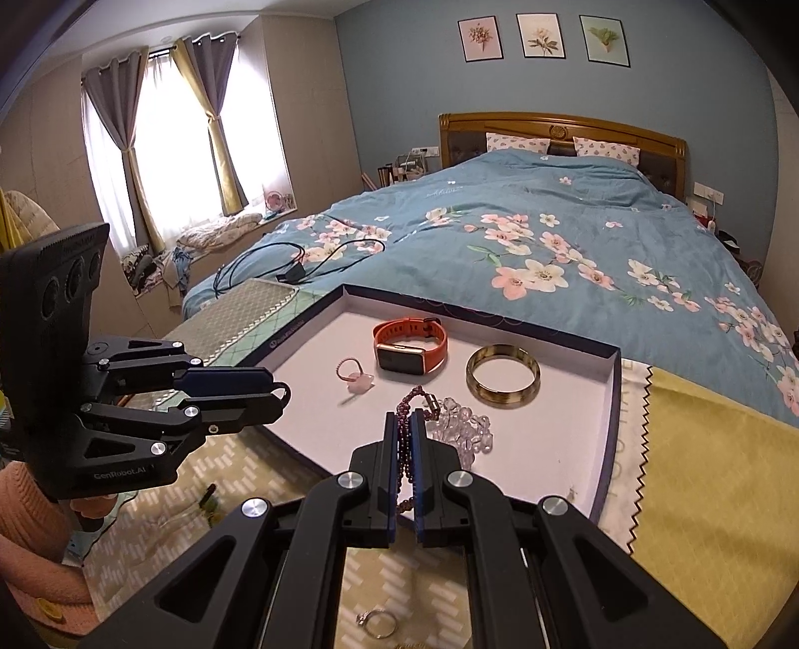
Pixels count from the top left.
> distance camera the watch
Give it in centimetres.
Around 25.5 centimetres.
> 10 centimetres wide hole, the watch pass or not
(Y/N)
Y
